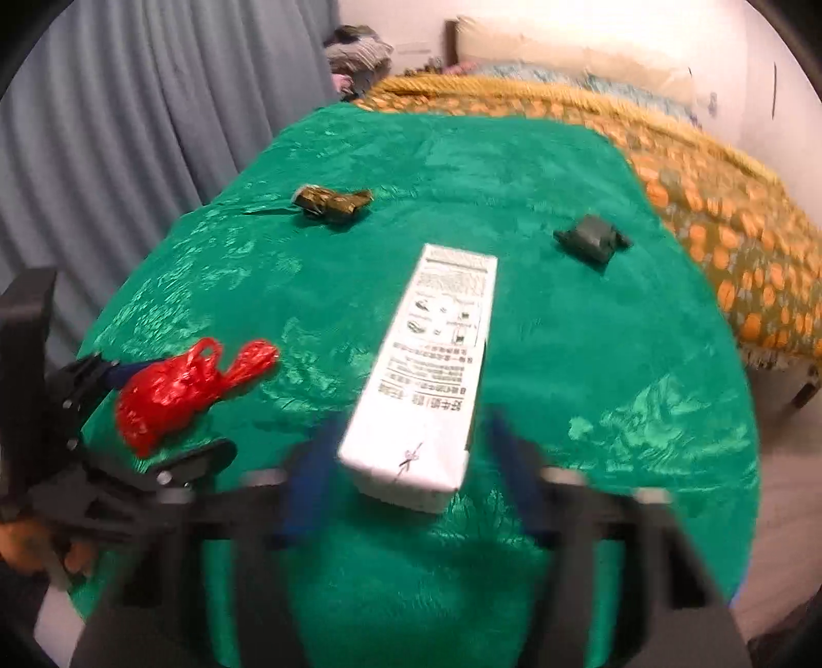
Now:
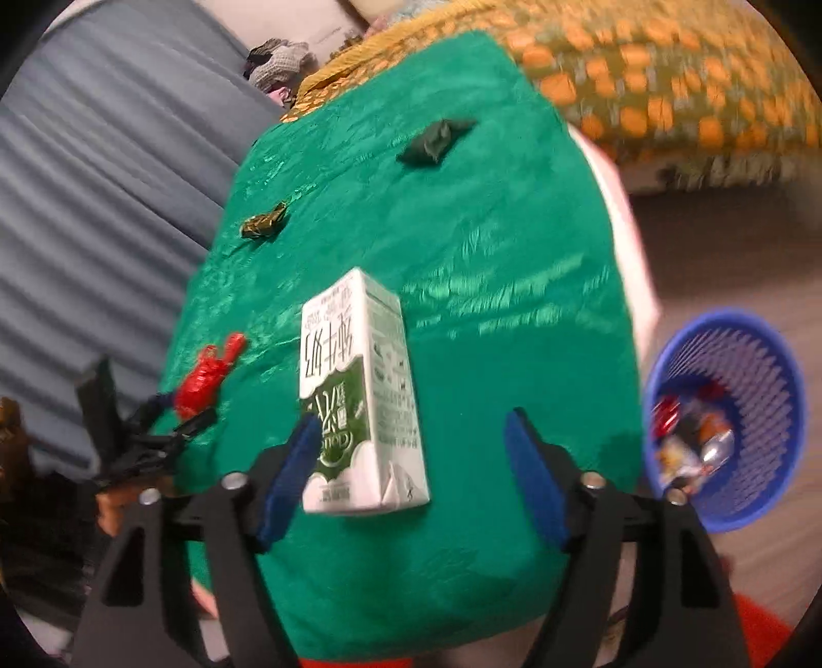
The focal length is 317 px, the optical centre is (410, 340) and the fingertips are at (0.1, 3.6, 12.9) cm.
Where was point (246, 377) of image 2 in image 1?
[272, 427]
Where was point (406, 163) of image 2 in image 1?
[560, 244]
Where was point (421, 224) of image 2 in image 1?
[601, 337]
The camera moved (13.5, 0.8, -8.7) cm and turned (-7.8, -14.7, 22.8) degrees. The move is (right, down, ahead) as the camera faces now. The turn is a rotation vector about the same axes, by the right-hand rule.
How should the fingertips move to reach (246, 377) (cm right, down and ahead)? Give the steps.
Match in image 1: (272, 427)
Lens distortion: too large to triangulate
Depth ~ 26.3 cm
Right of the camera ~ -15.1 cm
Down from the camera ~ 3.4 cm
From the fingertips = (right, down, depth) - fingertips = (-15.1, 3.4, 26.3) - (0.1, 3.6, 12.9) = (-15.2, -0.2, 13.4) cm
Is that point where the fingertips would close? no
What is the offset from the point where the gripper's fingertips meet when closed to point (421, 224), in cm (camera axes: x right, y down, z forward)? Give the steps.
Match in image 1: (601, 337)
Lens distortion: too large to triangulate
Depth ~ 22.1 cm
Right of the camera ~ 0.8 cm
Down from the camera ~ -8.5 cm
From the fingertips = (right, down, depth) - fingertips = (0.8, -8.5, 22.1) - (0.1, 3.6, 12.9) = (0.7, -12.1, 9.2) cm
Is that point where the fingertips would close? no
